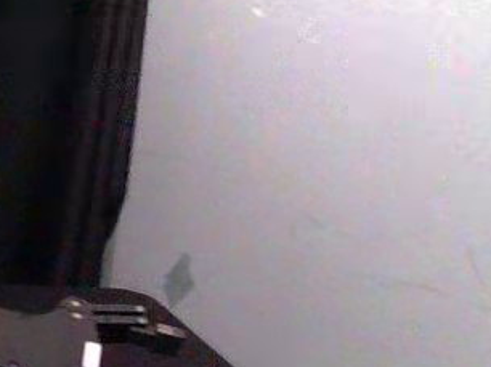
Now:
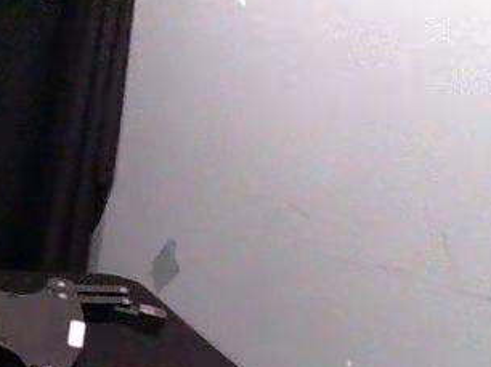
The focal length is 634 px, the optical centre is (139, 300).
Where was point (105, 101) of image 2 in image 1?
[117, 113]
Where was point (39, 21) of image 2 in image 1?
[51, 33]
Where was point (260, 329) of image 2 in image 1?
[278, 345]
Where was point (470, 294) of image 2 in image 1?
out of view
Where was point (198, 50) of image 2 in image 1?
[212, 61]
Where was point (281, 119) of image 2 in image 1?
[299, 130]
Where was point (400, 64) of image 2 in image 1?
[423, 75]
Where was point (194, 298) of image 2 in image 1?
[209, 313]
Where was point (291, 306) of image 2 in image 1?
[309, 322]
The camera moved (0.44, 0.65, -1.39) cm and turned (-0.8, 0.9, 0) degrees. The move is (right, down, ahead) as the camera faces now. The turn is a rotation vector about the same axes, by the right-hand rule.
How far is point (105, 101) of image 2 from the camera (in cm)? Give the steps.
Same point in image 1: (117, 113)
Lens distortion: small
With the camera's turn undone = (117, 113) rotated by (0.8, -0.9, 0) degrees = (107, 103)
Disparity in x = 107 - 105 = 2 px, too small to triangulate
Depth by eye ≈ 93.4 cm
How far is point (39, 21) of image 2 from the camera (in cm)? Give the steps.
Same point in image 1: (51, 33)
Lens distortion: small
With the camera's turn undone = (51, 33) rotated by (0.8, -0.9, 0) degrees = (40, 22)
Disparity in x = 40 - 39 = 1 px, too small to triangulate
Depth by eye ≈ 89.2 cm
